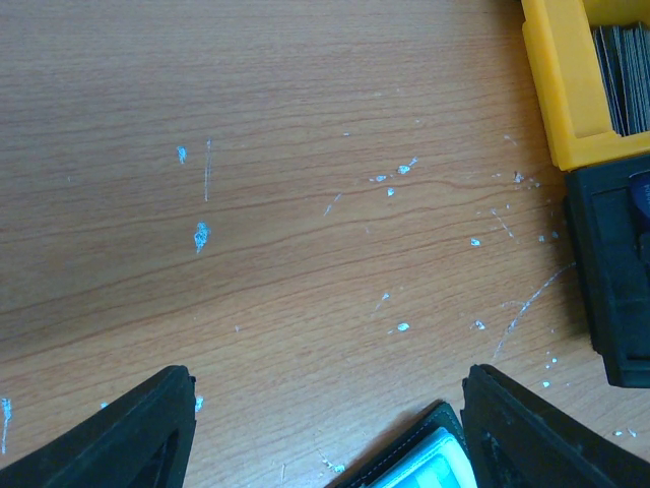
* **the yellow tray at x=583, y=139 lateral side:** Right
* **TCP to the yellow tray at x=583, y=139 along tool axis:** 15.1 centimeters
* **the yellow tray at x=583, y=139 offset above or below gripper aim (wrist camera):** Up 3.3 centimeters
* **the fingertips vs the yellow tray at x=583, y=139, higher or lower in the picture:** Lower
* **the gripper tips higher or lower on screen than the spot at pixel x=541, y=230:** Lower
